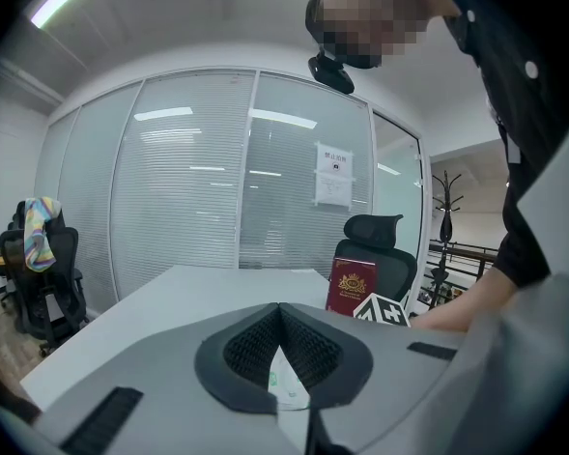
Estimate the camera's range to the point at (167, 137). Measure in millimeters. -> 804 millimeters.
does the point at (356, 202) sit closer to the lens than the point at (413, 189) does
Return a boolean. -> True
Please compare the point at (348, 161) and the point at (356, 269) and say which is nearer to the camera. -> The point at (356, 269).
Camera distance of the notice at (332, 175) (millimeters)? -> 1072 millimeters.
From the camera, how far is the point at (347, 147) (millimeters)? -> 1099 millimeters.
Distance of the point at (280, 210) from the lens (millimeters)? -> 1010 millimeters.
